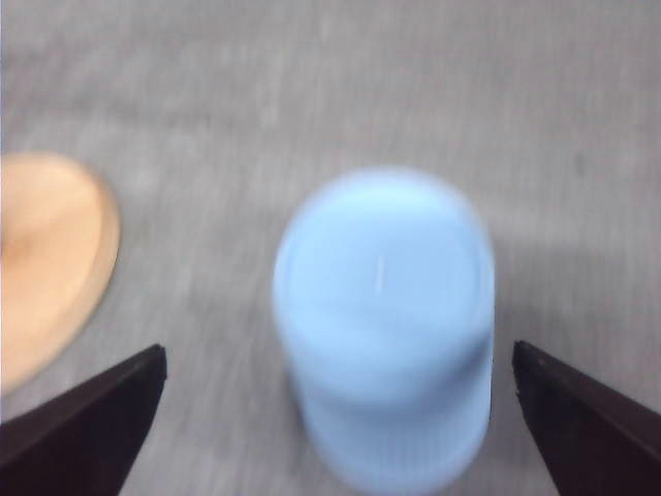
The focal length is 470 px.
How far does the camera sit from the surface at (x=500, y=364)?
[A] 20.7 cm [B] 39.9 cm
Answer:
A
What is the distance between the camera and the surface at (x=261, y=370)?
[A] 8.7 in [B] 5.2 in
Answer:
A
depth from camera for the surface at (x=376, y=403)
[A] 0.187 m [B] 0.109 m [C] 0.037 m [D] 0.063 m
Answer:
B
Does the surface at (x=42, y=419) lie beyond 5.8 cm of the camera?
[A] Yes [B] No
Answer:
A
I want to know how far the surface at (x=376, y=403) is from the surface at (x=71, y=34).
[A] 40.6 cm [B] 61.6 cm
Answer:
A
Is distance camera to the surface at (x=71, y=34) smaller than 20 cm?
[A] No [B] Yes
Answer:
A
